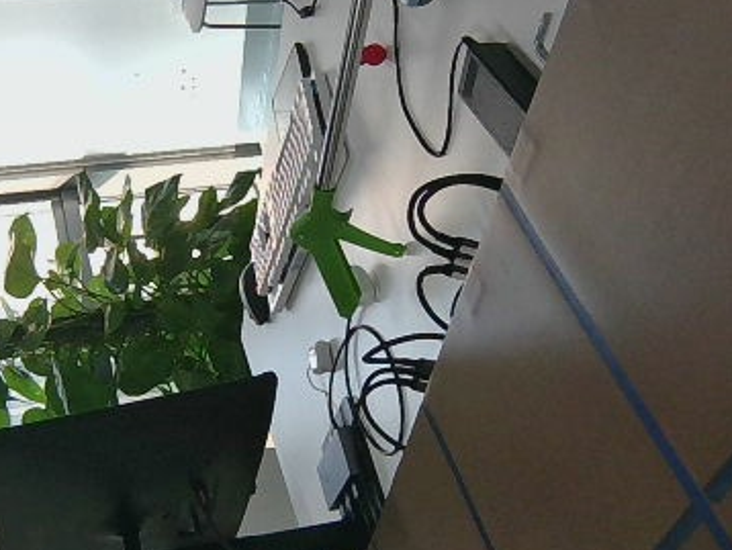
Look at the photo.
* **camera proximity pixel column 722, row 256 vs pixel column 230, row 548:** pixel column 722, row 256
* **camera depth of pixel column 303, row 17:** 117 cm
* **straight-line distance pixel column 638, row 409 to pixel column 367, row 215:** 58 cm
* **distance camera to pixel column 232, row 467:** 110 cm
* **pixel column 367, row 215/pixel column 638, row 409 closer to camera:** pixel column 638, row 409
